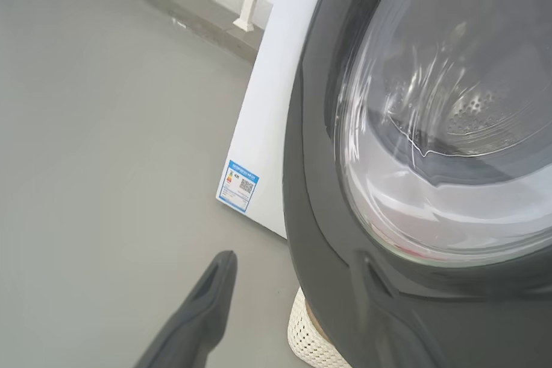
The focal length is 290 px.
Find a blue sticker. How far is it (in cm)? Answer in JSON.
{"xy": [238, 185], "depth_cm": 64.4}
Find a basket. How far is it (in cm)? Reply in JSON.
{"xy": [322, 350], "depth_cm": 45.7}
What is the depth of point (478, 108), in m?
0.44
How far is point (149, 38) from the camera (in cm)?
105.8
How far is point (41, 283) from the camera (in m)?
0.46
